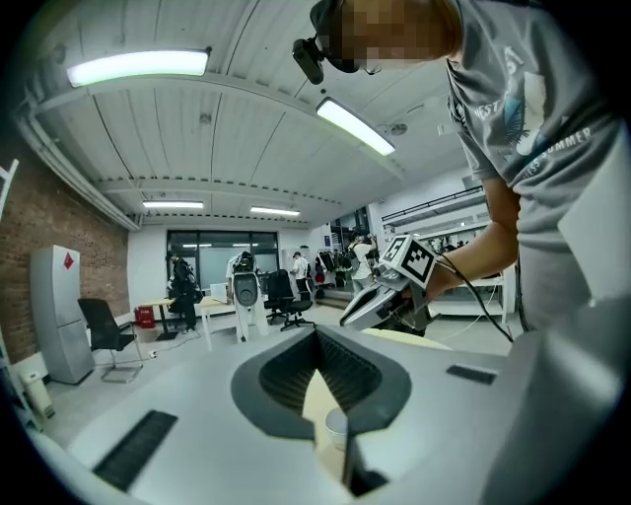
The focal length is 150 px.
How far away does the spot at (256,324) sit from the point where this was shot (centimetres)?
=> ~203.1 cm
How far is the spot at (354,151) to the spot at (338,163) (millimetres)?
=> ~440 mm
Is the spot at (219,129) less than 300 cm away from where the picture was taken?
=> yep
